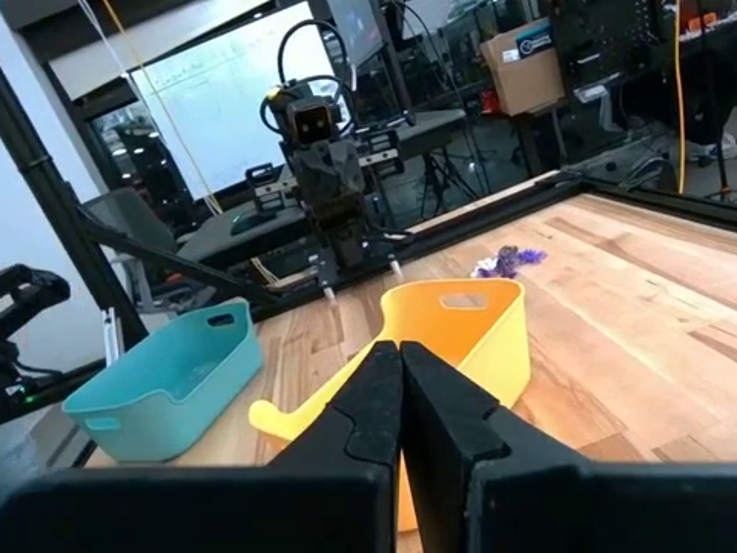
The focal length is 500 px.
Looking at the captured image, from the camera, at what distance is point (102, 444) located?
19.66 inches

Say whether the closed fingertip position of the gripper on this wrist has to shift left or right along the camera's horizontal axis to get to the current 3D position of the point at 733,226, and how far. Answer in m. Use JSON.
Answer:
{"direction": "right", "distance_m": 0.356}

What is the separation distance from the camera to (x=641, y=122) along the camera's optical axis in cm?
330.8

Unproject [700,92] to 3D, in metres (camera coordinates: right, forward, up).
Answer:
(1.774, 2.667, 0.980)

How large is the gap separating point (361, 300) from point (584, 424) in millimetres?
402

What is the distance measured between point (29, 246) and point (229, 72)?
1.634m

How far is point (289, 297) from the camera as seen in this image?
765mm

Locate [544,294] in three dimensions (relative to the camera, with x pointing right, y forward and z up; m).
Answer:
(0.184, 0.523, -0.018)

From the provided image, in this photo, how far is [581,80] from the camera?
86.69 inches

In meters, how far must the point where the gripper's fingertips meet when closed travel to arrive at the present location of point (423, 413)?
0.029

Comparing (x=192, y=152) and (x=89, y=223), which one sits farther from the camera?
(x=192, y=152)

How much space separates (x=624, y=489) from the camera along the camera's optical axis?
3.4 cm

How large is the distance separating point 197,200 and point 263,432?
3213 mm

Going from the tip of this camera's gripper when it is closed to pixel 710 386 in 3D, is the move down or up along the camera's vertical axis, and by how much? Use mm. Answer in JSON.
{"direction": "down", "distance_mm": 54}

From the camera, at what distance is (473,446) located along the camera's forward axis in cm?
6.2

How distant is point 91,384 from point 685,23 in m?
2.930

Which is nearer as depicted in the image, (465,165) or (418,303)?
(418,303)

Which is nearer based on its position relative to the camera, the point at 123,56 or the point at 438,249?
the point at 438,249

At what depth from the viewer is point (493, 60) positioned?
2323mm

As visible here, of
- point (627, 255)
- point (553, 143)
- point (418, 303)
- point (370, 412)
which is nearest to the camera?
point (370, 412)

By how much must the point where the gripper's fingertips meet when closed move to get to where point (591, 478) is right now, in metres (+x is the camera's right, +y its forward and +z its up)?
(0.008, -0.074, 0.004)

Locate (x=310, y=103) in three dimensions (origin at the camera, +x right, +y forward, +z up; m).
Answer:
(-0.069, 0.589, 0.206)

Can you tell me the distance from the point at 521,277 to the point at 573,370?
0.668ft

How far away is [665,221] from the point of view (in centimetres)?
57.1

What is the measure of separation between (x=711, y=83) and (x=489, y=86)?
1.091 meters

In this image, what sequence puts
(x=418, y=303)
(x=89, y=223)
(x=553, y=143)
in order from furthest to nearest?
(x=553, y=143), (x=89, y=223), (x=418, y=303)

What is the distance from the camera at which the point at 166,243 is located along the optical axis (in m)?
3.001
